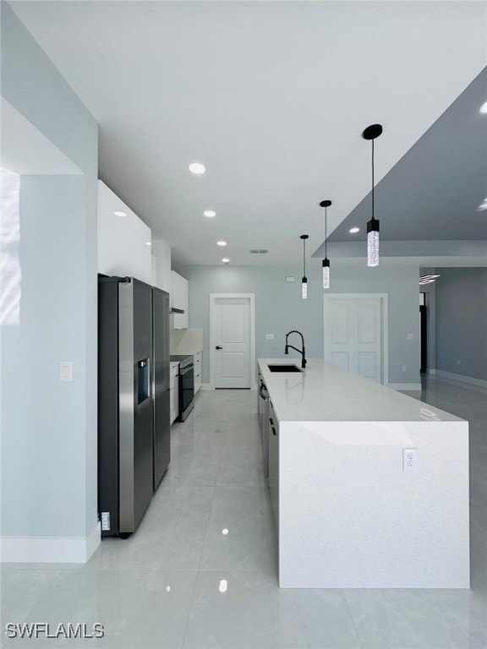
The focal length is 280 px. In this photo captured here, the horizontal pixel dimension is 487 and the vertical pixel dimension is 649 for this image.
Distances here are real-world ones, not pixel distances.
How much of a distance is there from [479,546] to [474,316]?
6565 millimetres

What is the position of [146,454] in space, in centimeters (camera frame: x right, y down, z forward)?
(-70, 94, 204)

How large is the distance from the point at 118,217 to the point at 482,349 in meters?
7.95

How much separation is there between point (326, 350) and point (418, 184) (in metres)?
3.76

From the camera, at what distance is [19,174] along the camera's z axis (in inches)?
62.7

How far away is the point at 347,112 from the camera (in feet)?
5.50

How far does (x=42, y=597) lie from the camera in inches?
55.1

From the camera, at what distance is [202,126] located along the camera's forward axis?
70.3 inches

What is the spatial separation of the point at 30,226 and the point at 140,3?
46.7 inches

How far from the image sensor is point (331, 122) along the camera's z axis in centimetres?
176

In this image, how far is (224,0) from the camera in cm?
110

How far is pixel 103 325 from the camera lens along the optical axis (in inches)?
70.2

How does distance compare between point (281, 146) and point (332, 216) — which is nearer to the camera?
point (281, 146)

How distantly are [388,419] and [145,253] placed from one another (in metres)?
2.31

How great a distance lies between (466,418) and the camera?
4.17 m

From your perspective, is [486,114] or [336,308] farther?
[336,308]

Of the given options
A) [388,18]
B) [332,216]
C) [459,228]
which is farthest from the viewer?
[459,228]

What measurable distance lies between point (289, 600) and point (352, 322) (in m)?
5.60

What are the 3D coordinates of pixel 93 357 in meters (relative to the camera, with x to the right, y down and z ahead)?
(-0.90, 0.20, 1.68)

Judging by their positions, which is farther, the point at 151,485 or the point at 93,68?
the point at 151,485

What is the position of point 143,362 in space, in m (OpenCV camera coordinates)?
(-0.72, 0.28, 2.01)

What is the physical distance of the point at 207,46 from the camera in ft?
4.17

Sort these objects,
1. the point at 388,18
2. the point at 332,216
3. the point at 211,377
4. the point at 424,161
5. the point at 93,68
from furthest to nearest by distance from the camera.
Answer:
the point at 211,377, the point at 332,216, the point at 424,161, the point at 93,68, the point at 388,18
